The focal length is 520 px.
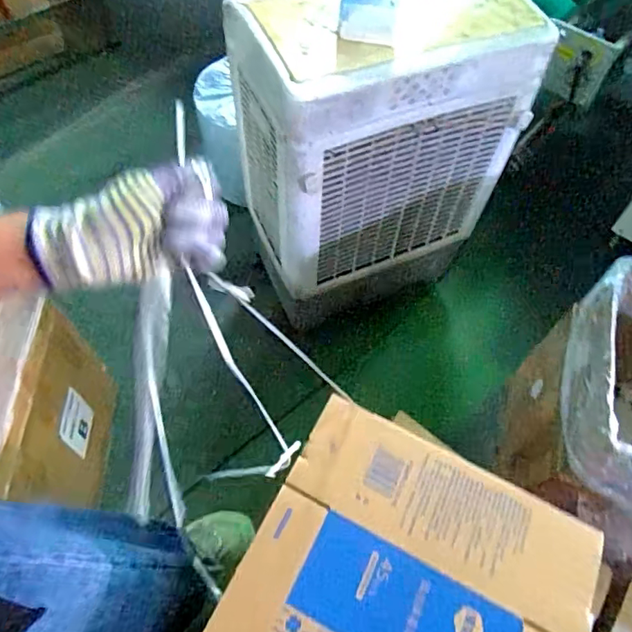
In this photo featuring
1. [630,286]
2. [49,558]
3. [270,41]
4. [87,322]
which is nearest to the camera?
[49,558]

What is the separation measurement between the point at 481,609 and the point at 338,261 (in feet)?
2.521

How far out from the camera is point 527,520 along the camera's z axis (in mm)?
685

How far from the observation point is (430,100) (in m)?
0.869

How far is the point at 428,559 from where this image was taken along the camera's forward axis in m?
0.673

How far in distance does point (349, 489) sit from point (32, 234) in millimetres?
500

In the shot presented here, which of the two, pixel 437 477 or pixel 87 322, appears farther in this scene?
pixel 87 322

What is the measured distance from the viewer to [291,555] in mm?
678

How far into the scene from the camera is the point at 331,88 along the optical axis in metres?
0.765

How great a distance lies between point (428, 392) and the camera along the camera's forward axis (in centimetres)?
148.8

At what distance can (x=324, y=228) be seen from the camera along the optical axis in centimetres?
110.6

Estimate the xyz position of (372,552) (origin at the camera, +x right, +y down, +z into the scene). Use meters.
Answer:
(0.072, 0.283, 0.679)

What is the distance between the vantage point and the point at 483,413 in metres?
1.425

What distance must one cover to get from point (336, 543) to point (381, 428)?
0.499 feet

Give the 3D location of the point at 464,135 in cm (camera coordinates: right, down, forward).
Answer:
(31.2, -37.8, 102.3)

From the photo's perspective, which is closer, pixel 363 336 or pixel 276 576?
pixel 276 576

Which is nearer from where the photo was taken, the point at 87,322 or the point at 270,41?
the point at 270,41

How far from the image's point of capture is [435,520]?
0.694 m

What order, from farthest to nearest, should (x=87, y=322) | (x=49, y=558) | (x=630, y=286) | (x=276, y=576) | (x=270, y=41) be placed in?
(x=87, y=322) > (x=630, y=286) > (x=270, y=41) > (x=276, y=576) > (x=49, y=558)

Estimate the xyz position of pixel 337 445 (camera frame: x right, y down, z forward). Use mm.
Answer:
(32, 171, 738)

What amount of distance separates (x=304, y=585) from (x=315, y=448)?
0.155 meters

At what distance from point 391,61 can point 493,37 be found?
22.8 centimetres

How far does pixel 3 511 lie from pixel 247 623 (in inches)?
11.64
